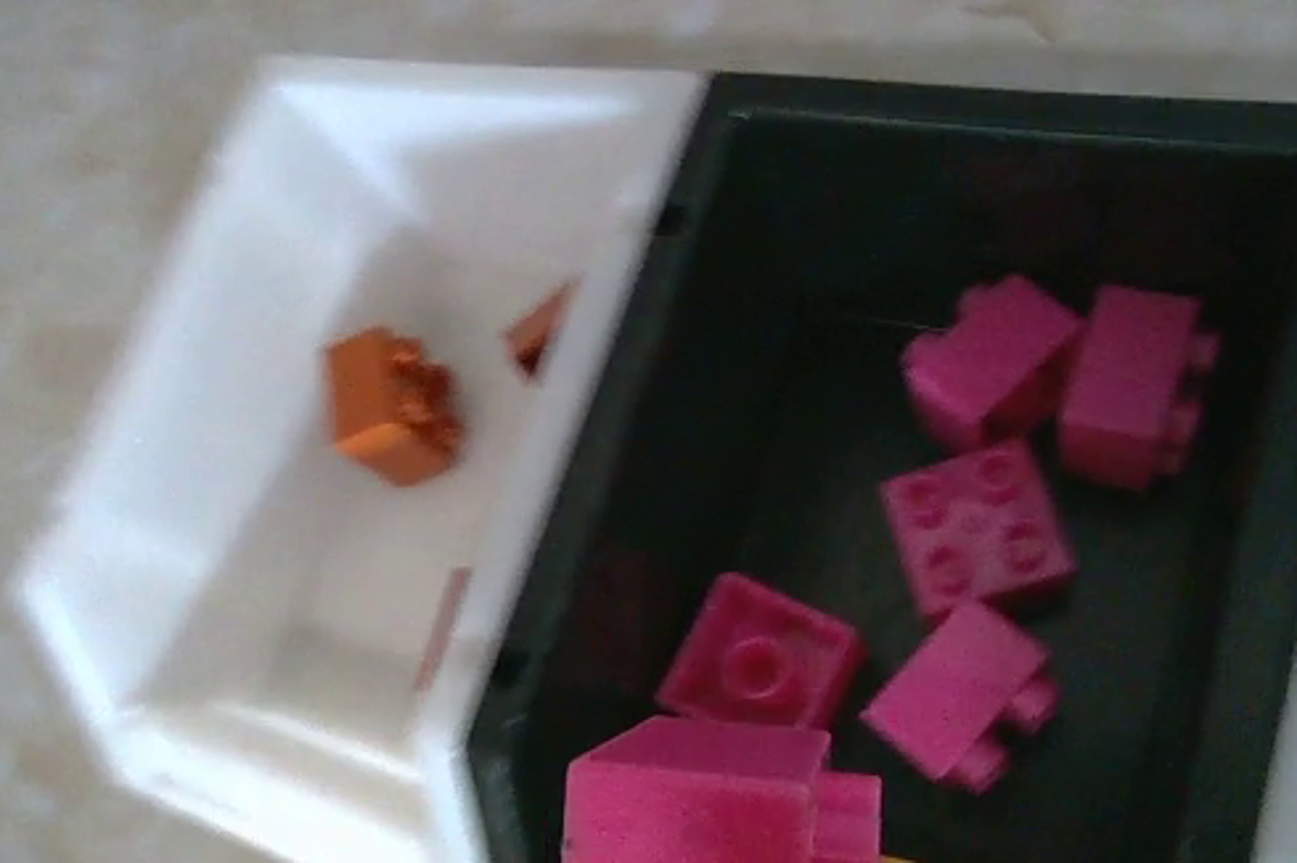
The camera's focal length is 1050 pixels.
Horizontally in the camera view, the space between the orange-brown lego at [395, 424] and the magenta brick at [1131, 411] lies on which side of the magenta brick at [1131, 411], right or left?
left

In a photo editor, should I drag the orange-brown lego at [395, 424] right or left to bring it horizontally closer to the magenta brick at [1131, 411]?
right

